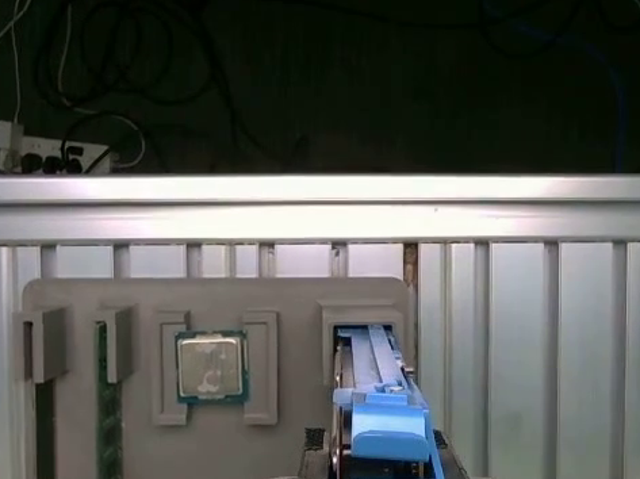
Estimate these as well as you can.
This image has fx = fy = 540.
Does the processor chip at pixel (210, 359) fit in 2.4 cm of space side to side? Nope
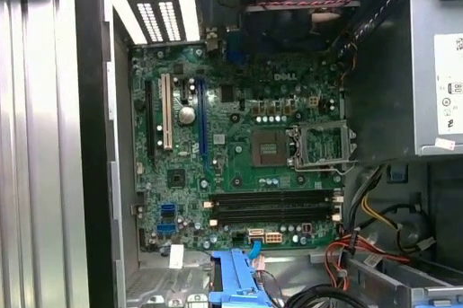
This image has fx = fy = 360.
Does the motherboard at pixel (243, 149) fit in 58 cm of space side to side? Yep
